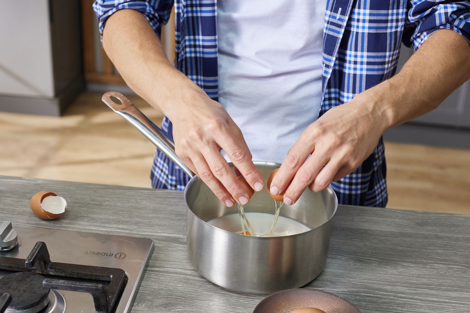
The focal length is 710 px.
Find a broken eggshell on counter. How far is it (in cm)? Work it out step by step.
Pixel: (48, 205)
Edge pixels: (30, 202), (66, 207)
Span in the image = sqrt((66 - 30)^2 + (207 - 202)^2) = 36 px
True span ≈ 4.5 cm
Distance = focal length * true span / span in the image = 710 * 4.5 / 36 = 88.8 cm
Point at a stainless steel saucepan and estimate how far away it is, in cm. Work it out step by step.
Pixel: (235, 248)
Edge pixels: (104, 101), (314, 278)
Span in the image = sqrt((314 - 104)^2 + (278 - 101)^2) = 275 px
True span ≈ 29.7 cm
Distance = focal length * true span / span in the image = 710 * 29.7 / 275 = 76.7 cm
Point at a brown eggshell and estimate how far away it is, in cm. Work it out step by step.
Pixel: (38, 205)
Edge pixels: (36, 192), (49, 219)
Span in the image = sqrt((49 - 36)^2 + (219 - 192)^2) = 30 px
True span ≈ 3.6 cm
Distance = focal length * true span / span in the image = 710 * 3.6 / 30 = 85.2 cm
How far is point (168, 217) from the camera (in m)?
0.91
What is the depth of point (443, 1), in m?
0.99
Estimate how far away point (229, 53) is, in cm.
107.5
